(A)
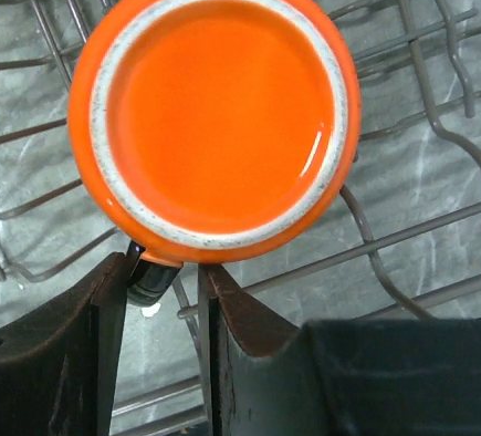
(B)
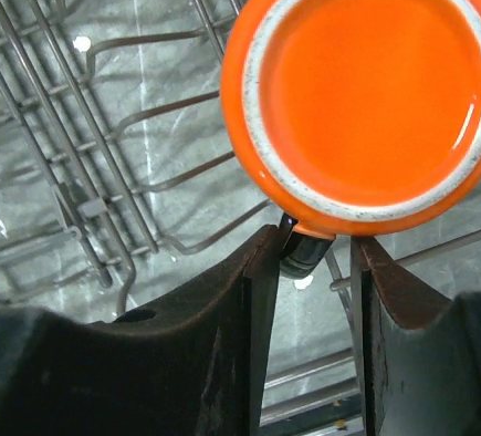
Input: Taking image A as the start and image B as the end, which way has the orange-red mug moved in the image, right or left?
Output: right
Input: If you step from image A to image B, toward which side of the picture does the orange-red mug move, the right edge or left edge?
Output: right edge
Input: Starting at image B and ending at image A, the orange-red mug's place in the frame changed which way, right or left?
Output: left
